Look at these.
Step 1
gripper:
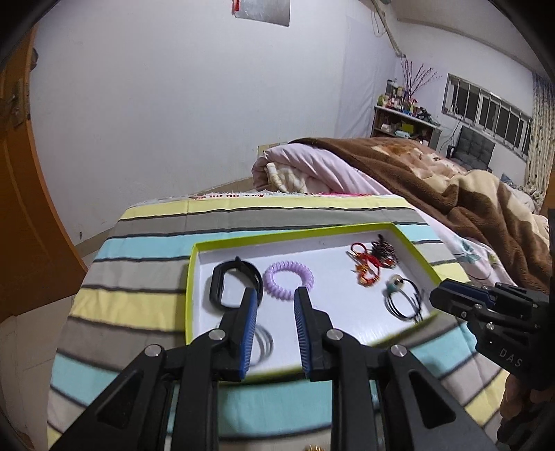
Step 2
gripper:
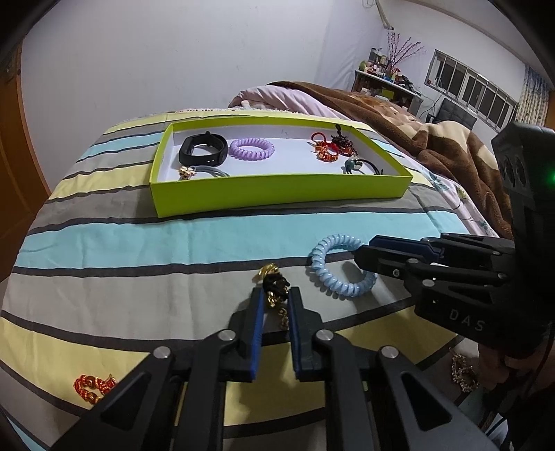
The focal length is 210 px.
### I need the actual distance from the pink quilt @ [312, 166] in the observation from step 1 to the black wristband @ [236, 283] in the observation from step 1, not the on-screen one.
Approx. 44.9 centimetres.

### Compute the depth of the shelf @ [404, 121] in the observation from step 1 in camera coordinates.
Approx. 176.4 centimetres.

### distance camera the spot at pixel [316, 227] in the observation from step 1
Approx. 31.6 centimetres.

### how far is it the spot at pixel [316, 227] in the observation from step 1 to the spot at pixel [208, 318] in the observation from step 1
Approx. 20.2 centimetres.

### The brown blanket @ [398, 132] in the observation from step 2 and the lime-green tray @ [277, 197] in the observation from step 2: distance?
Approx. 63.7 centimetres.

